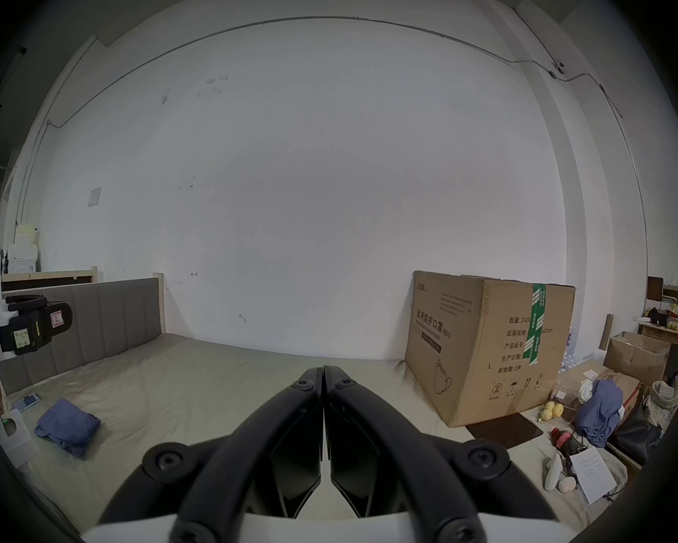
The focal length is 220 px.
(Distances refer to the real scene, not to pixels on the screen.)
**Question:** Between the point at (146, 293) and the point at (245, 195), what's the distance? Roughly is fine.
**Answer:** approximately 83 cm

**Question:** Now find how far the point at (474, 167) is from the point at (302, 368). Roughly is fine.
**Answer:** approximately 153 cm

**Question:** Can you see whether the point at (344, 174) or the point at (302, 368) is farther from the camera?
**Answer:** the point at (344, 174)

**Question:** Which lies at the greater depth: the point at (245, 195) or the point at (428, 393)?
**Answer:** the point at (245, 195)

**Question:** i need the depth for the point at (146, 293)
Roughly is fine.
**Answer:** approximately 96 cm

